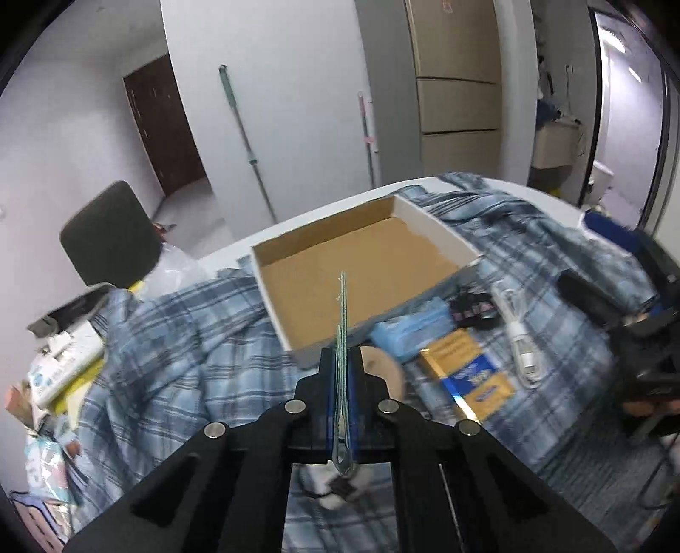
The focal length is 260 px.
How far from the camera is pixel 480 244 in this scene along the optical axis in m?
0.340

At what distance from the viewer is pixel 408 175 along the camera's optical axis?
3.891 feet

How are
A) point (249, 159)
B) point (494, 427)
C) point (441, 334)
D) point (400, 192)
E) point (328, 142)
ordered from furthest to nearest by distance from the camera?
point (328, 142) > point (249, 159) > point (400, 192) > point (441, 334) > point (494, 427)

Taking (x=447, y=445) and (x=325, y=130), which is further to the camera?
(x=325, y=130)

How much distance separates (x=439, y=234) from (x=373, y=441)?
12.62 inches

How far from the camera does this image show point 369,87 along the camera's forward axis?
3.660 ft

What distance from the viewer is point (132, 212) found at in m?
0.715

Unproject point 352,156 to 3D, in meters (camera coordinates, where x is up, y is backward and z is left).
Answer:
(0.754, -1.374, -0.077)

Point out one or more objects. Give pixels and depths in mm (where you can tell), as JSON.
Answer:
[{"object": "box", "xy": [361, 267], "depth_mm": 344}, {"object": "thin green cloth", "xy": [342, 323]}]

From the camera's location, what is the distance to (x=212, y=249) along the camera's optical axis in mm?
1922

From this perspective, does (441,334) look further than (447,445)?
Yes

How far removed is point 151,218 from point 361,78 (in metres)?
2.986

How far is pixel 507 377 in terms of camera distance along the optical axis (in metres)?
0.208

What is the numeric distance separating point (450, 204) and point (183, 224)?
9.126 ft

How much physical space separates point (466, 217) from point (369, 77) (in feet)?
3.943

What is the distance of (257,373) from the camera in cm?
25.1

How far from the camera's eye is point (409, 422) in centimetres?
7.0

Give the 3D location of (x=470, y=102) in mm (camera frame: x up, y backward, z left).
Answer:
(825, -843, -585)
